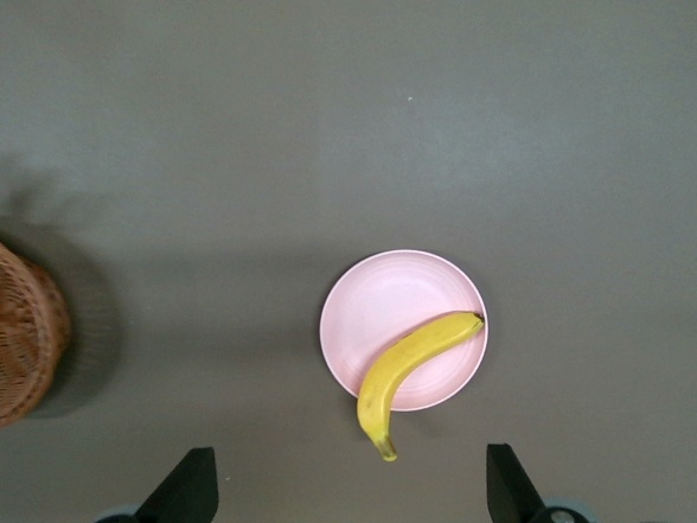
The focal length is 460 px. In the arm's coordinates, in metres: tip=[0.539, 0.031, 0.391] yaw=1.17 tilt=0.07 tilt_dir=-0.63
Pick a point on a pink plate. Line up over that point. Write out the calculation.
Pink plate: pixel (394, 291)
Where the gripper would land: (374, 278)
Error right in the picture ≈ 0.023 m
Error up in the picture ≈ -0.015 m
Picture right, in the arm's axes = (cos(yaw), sin(yaw)) = (cos(1.17), sin(1.17)) = (0.390, 0.921)
Picture up, in the arm's axes = (-sin(yaw), cos(yaw)) = (-0.921, 0.390)
Move = error right × picture right + error up × picture up = 0.023 × (0.390, 0.921) + (-0.015) × (-0.921, 0.390) = (0.023, 0.015) m
New position = tip + move = (0.539, 0.031) + (0.023, 0.015) = (0.562, 0.046) m
Distance to move = √(0.023² + 0.015²) = 0.027 m
Lined up before the move (within 0.02 m)? 0.027 ≥ 0.02, so no
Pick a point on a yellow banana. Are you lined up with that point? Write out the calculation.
Yellow banana: pixel (452, 329)
Where the gripper would land: (374, 278)
Error right in the picture ≈ 0.089 m
Error up in the picture ≈ -0.058 m
Picture right, in the arm's axes = (cos(yaw), sin(yaw)) = (cos(1.17), sin(1.17)) = (0.390, 0.921)
Picture up, in the arm's axes = (-sin(yaw), cos(yaw)) = (-0.921, 0.390)
Move = error right × picture right + error up × picture up = 0.089 × (0.390, 0.921) + (-0.058) × (-0.921, 0.390) = (0.088, 0.059) m
New position = tip + move = (0.539, 0.031) + (0.088, 0.059) = (0.627, 0.090) m
Distance to move = √(0.088² + 0.059²) = 0.106 m
Lined up (within 0.02 m)? 0.106 ≥ 0.02, so no
